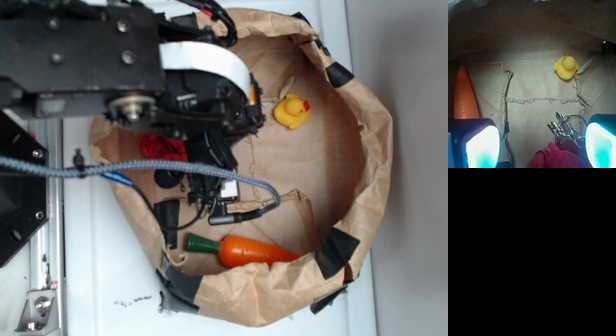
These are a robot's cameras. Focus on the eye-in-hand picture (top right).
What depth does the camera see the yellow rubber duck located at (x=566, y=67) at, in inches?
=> about 6.1 in
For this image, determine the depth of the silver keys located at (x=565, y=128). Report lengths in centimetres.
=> about 15.6 cm
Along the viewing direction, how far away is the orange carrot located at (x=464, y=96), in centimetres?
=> about 15.5 cm
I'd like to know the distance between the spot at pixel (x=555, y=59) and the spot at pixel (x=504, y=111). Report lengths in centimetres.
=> about 11.1 cm
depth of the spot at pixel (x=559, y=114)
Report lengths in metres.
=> about 0.162 m
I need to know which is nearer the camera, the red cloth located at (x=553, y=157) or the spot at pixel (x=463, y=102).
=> the red cloth located at (x=553, y=157)
